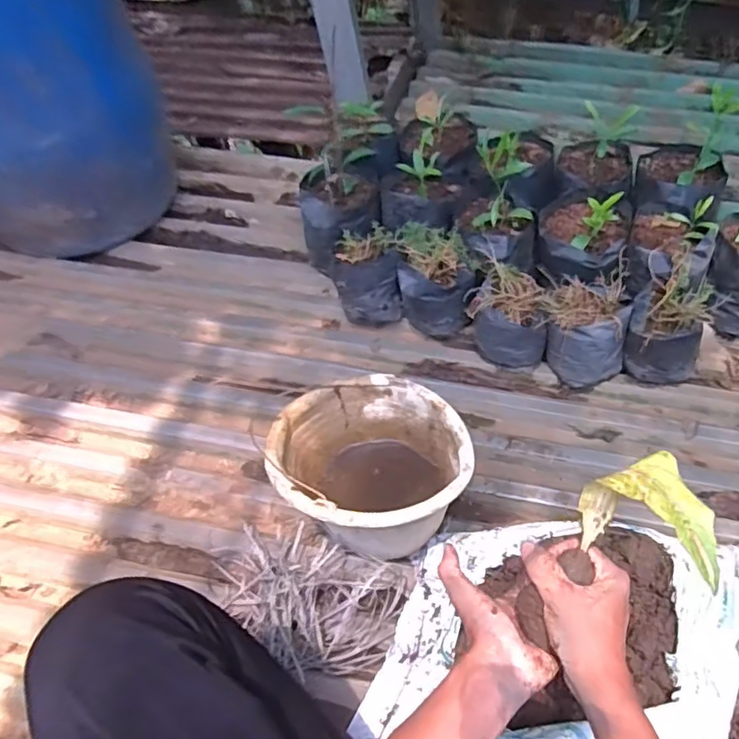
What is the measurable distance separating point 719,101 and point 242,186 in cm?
112.3

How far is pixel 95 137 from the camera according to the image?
1.236 m

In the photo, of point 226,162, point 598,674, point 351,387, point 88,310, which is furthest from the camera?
point 226,162

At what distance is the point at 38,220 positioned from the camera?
1.286 m

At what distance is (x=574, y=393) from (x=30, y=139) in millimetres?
984

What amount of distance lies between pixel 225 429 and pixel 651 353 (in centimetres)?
69.0

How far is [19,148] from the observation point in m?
1.198

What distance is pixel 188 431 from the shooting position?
1038mm

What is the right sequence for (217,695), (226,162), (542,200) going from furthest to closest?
(226,162) → (542,200) → (217,695)

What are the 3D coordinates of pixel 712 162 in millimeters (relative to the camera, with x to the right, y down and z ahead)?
(601, -358, 1003)

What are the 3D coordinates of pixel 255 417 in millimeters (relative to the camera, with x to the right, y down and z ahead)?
(-176, 91, 1053)

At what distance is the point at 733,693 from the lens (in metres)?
0.546

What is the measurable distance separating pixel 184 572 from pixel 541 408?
582 mm

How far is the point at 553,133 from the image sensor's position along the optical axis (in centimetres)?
140.5

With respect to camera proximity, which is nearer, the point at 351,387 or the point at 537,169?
the point at 351,387

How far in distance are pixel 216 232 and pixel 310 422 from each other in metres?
0.698

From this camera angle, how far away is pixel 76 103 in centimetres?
119.1

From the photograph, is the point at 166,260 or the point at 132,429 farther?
the point at 166,260

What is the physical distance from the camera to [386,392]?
2.679 ft

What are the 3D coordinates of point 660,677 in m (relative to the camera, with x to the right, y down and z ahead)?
(0.324, 0.344, 0.569)

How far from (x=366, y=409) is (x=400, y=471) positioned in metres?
0.118

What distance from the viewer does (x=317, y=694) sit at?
702 millimetres

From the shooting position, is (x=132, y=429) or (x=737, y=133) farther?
(x=737, y=133)
